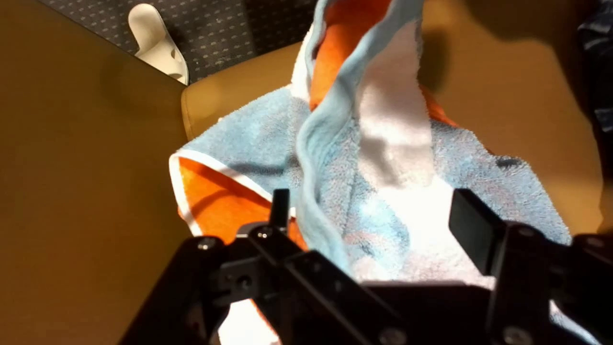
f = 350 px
Question: Need depth of the point at 232,78 from the camera. No need to be exact.
Answer: around 40 centimeters

Question: distance from camera to the point at 357,63? No need to be exact.
Answer: around 19 centimeters

Question: How far into the scene is the point at 498,67, counting from the camera? No need to be exact.
Answer: around 33 centimeters

Question: Depth to the point at 337,186, please. No need to be exact.
Answer: around 19 centimeters

Question: Along the viewing direction, how far away is the point at 145,90? No need to be exact.
Answer: around 34 centimeters

Question: Estimate the camera's range to the point at 221,232. No need to be exact.
Answer: around 26 centimeters

Question: what depth is the point at 424,192 at
No need to be exact.
Answer: around 24 centimeters

